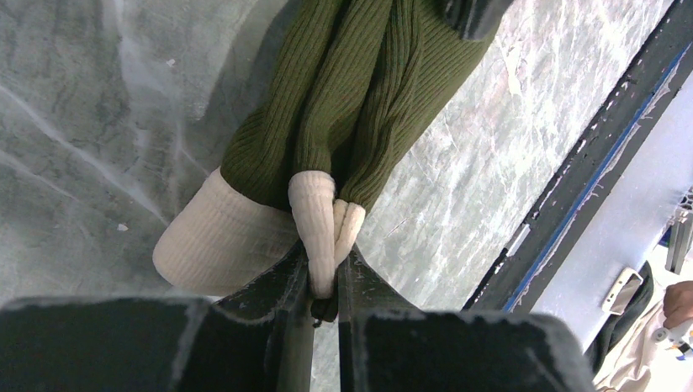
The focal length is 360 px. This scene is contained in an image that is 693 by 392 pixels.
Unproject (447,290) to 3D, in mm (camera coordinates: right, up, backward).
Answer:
(71, -66, -255)

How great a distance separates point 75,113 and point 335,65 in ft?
0.23

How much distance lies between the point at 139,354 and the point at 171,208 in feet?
0.32

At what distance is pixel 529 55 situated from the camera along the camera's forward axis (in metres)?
0.20

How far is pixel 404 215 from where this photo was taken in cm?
19.2

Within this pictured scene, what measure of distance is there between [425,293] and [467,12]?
0.577ft

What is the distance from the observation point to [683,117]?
1.392 ft

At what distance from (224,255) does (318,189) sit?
39 mm

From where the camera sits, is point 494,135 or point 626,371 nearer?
point 494,135

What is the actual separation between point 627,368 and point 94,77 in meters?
1.16

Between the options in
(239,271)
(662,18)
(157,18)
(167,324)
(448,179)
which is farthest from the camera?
(662,18)

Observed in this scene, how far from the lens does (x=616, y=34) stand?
253 mm

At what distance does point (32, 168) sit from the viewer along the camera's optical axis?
93mm

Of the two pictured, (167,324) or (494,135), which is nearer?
(167,324)

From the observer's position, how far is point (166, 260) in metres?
0.11

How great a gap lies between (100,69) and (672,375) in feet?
3.91

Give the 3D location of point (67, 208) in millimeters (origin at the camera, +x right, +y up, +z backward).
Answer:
(-79, -3, -101)

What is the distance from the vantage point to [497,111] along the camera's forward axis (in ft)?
0.67

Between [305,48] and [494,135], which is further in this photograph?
[494,135]

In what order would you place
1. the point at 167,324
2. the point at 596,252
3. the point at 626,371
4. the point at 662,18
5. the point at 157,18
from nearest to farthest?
1. the point at 167,324
2. the point at 157,18
3. the point at 662,18
4. the point at 596,252
5. the point at 626,371

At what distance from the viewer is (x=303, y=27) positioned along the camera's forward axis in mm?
105

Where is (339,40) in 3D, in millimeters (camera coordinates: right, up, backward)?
(-2, 46, -107)

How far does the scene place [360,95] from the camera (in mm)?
113
